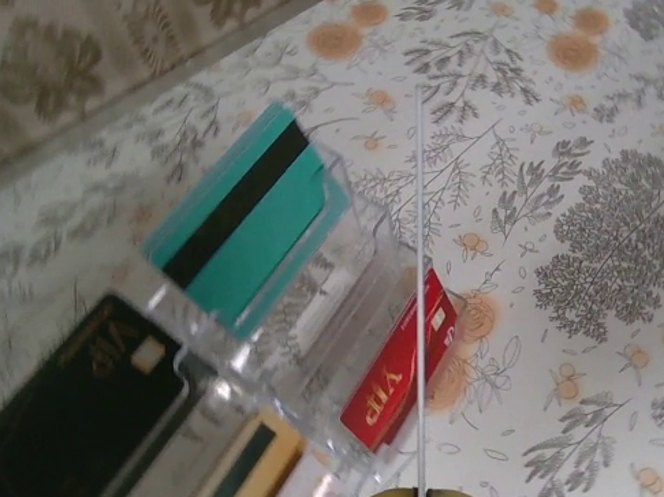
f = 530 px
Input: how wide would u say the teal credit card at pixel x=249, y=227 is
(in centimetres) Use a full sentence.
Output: The real width of the teal credit card at pixel x=249, y=227 is roughly 5.4 centimetres.
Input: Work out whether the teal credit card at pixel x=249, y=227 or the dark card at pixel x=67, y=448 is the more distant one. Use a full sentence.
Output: Seen from the camera, of the teal credit card at pixel x=249, y=227 and the dark card at pixel x=67, y=448 the further one is the teal credit card.
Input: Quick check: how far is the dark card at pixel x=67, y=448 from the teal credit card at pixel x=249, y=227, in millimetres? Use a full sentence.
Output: The direct distance between the dark card at pixel x=67, y=448 and the teal credit card at pixel x=249, y=227 works out to 102 millimetres.
